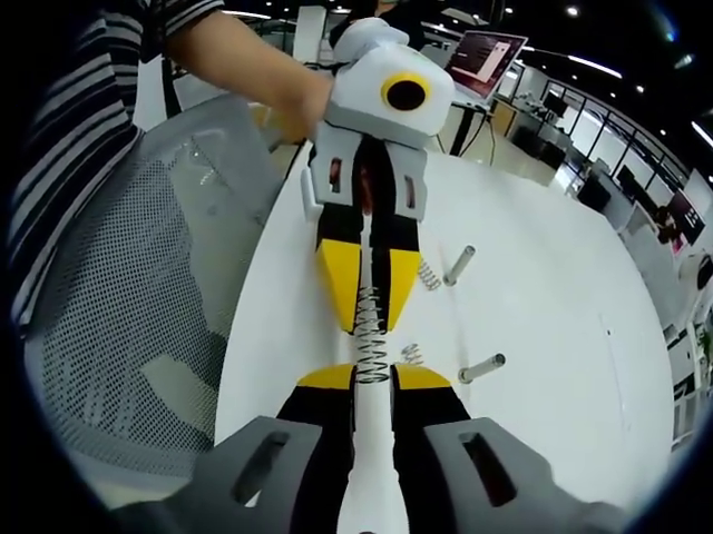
Question: I need to know if pixel (397, 187) is closer than 6.7 centimeters to the camera.
Answer: No

Question: I need to know if pixel (471, 356) is closer than 13 centimeters to the camera.
Answer: No

Question: I need to know if the pin at (458, 264) is closer than 15 centimeters to the camera.
Answer: No

